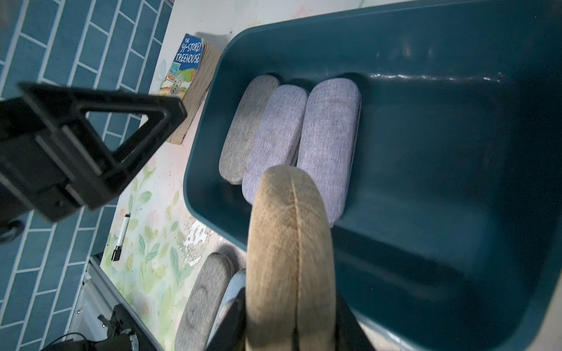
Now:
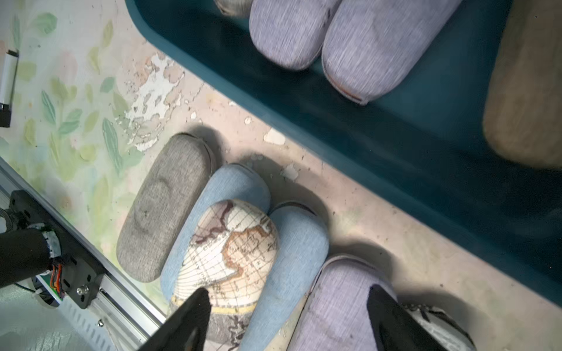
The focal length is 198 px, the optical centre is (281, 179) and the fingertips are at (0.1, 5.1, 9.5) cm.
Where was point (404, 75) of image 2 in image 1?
[343, 207]
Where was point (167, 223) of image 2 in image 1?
[205, 318]
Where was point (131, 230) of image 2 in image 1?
[184, 327]
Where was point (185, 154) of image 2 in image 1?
[214, 268]
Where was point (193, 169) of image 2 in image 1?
[219, 277]
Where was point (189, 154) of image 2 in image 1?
[217, 267]
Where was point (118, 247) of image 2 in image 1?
[176, 342]
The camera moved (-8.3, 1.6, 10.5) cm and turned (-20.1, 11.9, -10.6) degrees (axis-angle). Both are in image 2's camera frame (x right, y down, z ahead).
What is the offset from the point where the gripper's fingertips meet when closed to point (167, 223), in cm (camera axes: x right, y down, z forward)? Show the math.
Same point in image 1: (205, 318)
Lens distortion: small
Without the rotation = (205, 318) rotated by (20.1, -11.9, 10.6) degrees = (152, 223)
Shift in x = 152 − 167 = -15 px
Pixels from centre = 152 − 281 = -129 px
Depth = (focal length × move right − pixels from centre × move ahead) / shift = (198 × (-8.3) − (-129) × 10.5) / (-15) = (-1643.4 − (-1354.5)) / (-15) = -288.9 / (-15) = 19.3 cm
Right of the camera ≈ -11.2 cm
Down from the camera ≈ 4.0 cm
From the fingertips = (right, down, depth) − fingertips = (-11.2, 4.0, 19.3) − (0.1, 5.1, 9.5) = (-11.3, -1.1, 9.8) cm
If I closed now, would that point be between the fingertips? no
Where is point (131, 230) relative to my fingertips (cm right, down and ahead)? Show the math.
Same point in image 1: (184, 327)
Lens distortion: small
Without the rotation = (184, 327) rotated by (20.1, -11.9, 10.6) degrees = (129, 229)
Shift in x = 129 − 131 = -2 px, too small to triangulate
Depth by eye ≈ 20.4 cm
Right of the camera ≈ -15.6 cm
Down from the camera ≈ 4.9 cm
From the fingertips = (right, down, depth) − fingertips = (-15.6, 4.9, 20.4) − (0.1, 5.1, 9.5) = (-15.7, -0.2, 10.9) cm
If I closed now, would that point be between the fingertips? no
